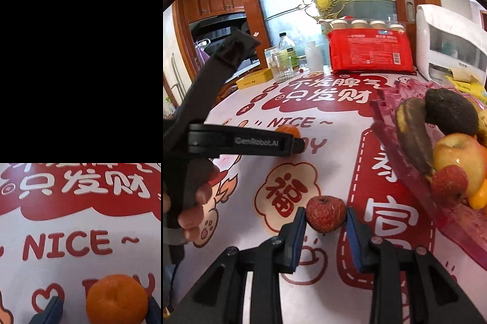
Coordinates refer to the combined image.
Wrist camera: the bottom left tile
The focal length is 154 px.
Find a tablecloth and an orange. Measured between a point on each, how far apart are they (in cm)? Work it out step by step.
Tablecloth: at (77, 266), depth ≈ 14.4 cm
Orange: at (117, 304), depth ≈ 9.4 cm
Difference in the image plane ≈ 3.9 cm
Depth difference = 14.4 - 9.4 = 5.0 cm
Distance = √(difference in the image plane² + depth difference²) = √(3.9² + 5.0²) = 6.3 cm
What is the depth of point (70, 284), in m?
0.134
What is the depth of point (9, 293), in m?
0.121
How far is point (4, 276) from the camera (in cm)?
12.8
